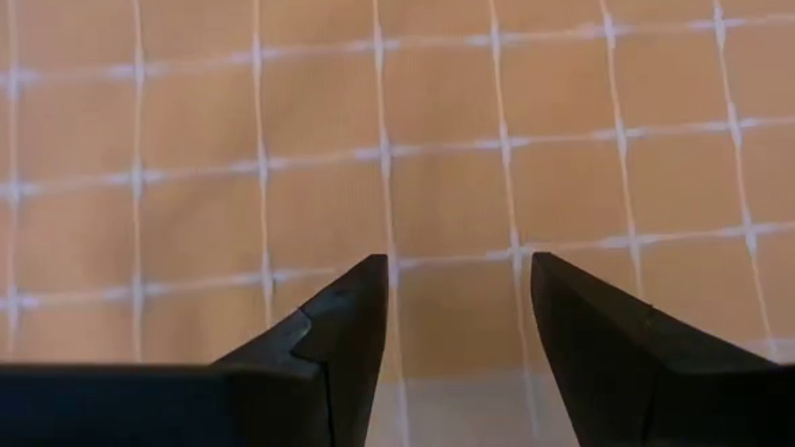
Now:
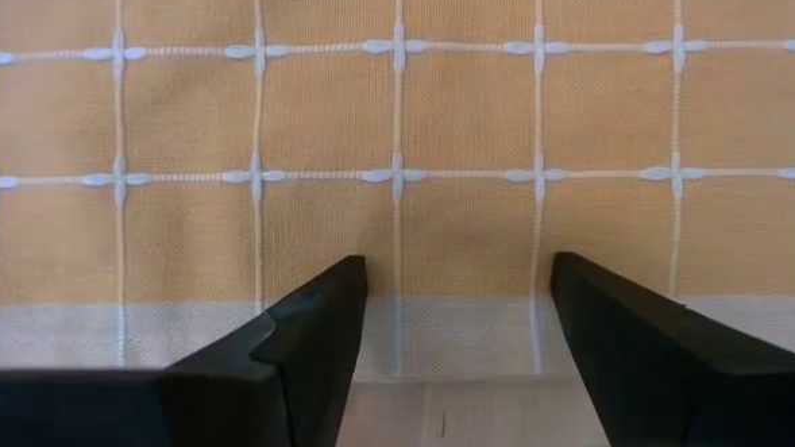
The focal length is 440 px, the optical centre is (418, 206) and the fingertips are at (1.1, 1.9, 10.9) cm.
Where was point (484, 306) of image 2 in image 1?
[482, 381]
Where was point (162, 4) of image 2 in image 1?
[176, 132]
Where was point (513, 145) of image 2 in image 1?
[491, 226]
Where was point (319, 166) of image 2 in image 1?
[323, 261]
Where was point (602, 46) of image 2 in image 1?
[558, 138]
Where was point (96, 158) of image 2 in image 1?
[116, 273]
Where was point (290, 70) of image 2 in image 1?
[291, 180]
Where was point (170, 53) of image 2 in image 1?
[184, 173]
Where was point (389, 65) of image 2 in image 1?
[378, 168]
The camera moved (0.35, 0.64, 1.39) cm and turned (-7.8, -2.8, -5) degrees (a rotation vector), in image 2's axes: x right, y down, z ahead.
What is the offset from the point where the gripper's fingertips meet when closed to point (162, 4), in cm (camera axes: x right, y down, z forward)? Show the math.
Same point in image 1: (176, 132)
Lens distortion: small
Without the rotation = (176, 132) rotated by (7.8, 2.8, 5) degrees = (205, 51)
Parallax in y = 51 − 4 = 47 px
Pixels from centre = 51 − 206 = -155 px
Depth = (focal length × move down − pixels from centre × move ahead) / parallax = (440 × 0.64 − (-155) × 1.39) / 47 = (281.6 − (-215.45)) / 47 = 497.05 / 47 = 10.6 cm
Right of the camera = (x − centre x) × depth / focal length = (162 − 418) × 10.6 / 440 = -6.2 cm
Down from the camera = (y − centre y) × depth / focal length = (4 − 206) × 10.6 / 440 = -4.9 cm
From the fingertips = (right, down, depth) − fingertips = (-6.2, -4.9, 10.6) − (1.1, 1.9, 10.9) = (-7.3, -6.8, -0.3) cm
If I closed now, would that point be between the fingertips? no
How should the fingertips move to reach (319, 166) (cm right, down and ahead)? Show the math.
Same point in image 1: (323, 261)
Lens distortion: small
Without the rotation = (323, 261) rotated by (7.8, 2.8, 5) degrees = (344, 193)
Parallax in y = 193 − 166 = 27 px
Pixels from centre = 193 − 206 = -13 px
Depth = (focal length × move down − pixels from centre × move ahead) / parallax = (440 × 0.64 − (-13) × 1.39) / 27 = (281.6 − (-18.07)) / 27 = 299.67 / 27 = 11.1 cm
Right of the camera = (x − centre x) × depth / focal length = (319 − 418) × 11.1 / 440 = -2.5 cm
Down from the camera = (y − centre y) × depth / focal length = (166 − 206) × 11.1 / 440 = -1.0 cm
From the fingertips = (right, down, depth) − fingertips = (-2.5, -1.0, 11.1) − (1.1, 1.9, 10.9) = (-3.6, -2.9, 0.2) cm
If I closed now, would that point be between the fingertips? no
